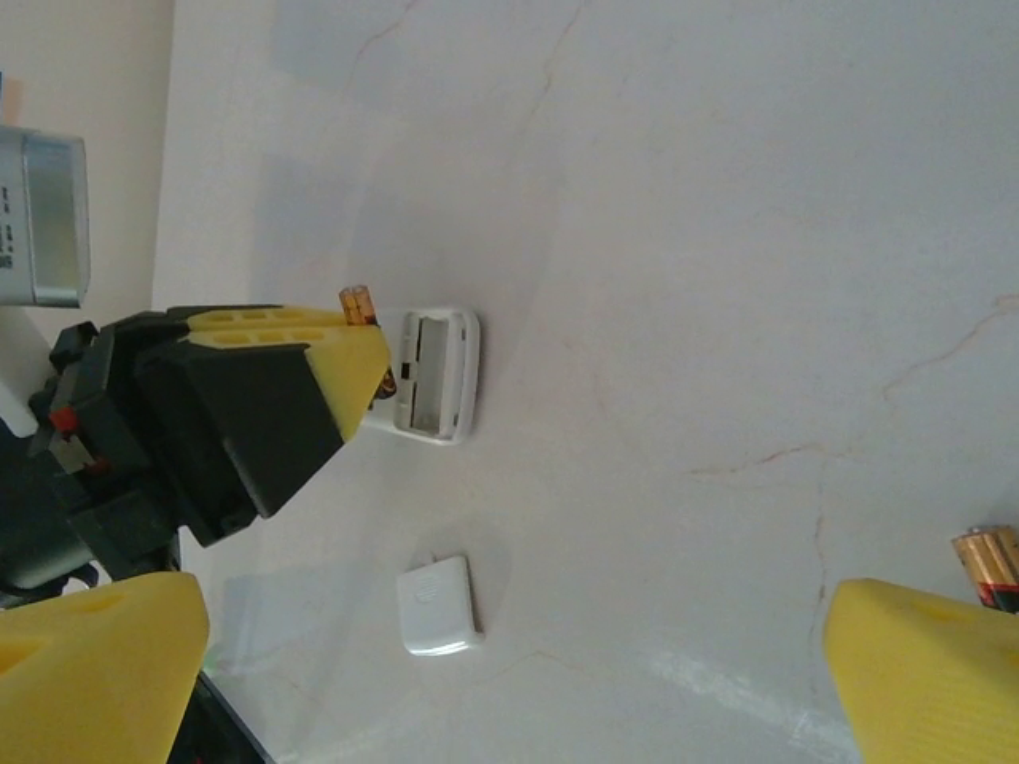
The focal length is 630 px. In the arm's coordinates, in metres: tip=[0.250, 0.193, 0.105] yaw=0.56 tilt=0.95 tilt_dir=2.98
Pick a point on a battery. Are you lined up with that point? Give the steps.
Battery: pixel (989, 549)
Where the gripper would land if lowered vertically: (784, 541)
Offset right in the image ~ 0.043 m
Offset up in the image ~ 0.003 m
Image right, in the arm's axes = (cos(yaw), sin(yaw)) = (cos(0.56), sin(0.56)) = (0.847, 0.531)
Image up, in the arm's axes = (-sin(yaw), cos(yaw)) = (-0.531, 0.847)
Move = offset right * image right + offset up * image up = 0.043 * (0.847, 0.531) + 0.003 * (-0.531, 0.847) = (0.035, 0.025) m
Target = tip + move = (0.250, 0.193) + (0.035, 0.025) = (0.285, 0.218) m
Length of the move = sqrt(0.035**2 + 0.025**2) = 0.043 m
Lined up (within 0.02 m)? 0.043 >= 0.02, so no
